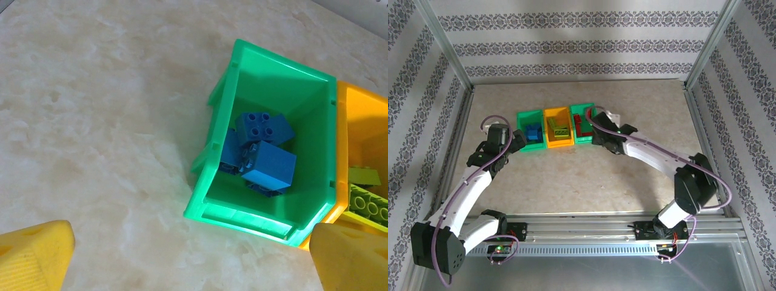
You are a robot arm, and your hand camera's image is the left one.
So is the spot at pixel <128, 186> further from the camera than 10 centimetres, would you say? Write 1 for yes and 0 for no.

1

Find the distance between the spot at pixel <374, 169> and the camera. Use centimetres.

28.5 centimetres

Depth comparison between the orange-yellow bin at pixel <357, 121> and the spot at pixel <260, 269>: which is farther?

The orange-yellow bin at pixel <357, 121>

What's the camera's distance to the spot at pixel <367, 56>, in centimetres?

40.8 centimetres

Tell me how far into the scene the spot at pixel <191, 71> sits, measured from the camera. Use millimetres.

313 millimetres

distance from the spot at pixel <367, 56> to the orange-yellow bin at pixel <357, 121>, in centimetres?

18.9 centimetres

